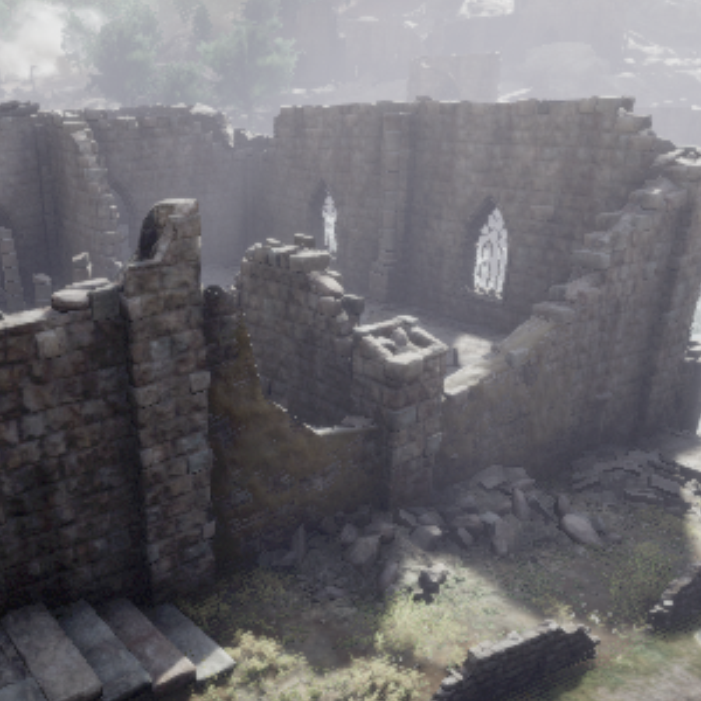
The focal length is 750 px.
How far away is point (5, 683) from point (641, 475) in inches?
629

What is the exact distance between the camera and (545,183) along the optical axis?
23720 millimetres

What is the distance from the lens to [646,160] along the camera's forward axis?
847 inches

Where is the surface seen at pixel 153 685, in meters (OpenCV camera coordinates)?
(-2.94, 5.00, 10.42)

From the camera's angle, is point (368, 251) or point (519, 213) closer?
point (519, 213)

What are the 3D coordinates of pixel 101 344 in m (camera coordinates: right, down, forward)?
(-3.85, -0.08, 11.07)

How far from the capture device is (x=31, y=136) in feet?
92.0

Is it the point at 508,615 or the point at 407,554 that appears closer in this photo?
the point at 508,615

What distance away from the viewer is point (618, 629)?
45.6ft

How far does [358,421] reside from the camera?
612 inches

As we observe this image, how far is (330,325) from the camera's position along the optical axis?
16919 mm

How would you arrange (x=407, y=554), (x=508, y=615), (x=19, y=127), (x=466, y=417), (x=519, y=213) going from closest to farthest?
1. (x=508, y=615)
2. (x=407, y=554)
3. (x=466, y=417)
4. (x=519, y=213)
5. (x=19, y=127)

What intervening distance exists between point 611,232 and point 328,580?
11353mm

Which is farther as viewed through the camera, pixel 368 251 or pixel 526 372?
pixel 368 251

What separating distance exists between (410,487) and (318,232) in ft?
60.0

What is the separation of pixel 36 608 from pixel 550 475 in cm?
1362

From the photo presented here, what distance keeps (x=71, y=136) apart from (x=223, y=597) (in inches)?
751

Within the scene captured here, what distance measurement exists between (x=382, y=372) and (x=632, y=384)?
375 inches

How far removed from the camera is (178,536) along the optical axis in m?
12.6

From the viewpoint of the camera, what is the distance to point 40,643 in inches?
410

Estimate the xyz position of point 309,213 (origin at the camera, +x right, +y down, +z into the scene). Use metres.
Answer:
(-1.95, -5.64, 32.21)

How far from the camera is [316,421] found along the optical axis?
18.0m

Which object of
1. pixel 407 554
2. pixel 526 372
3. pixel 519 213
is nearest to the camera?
pixel 407 554
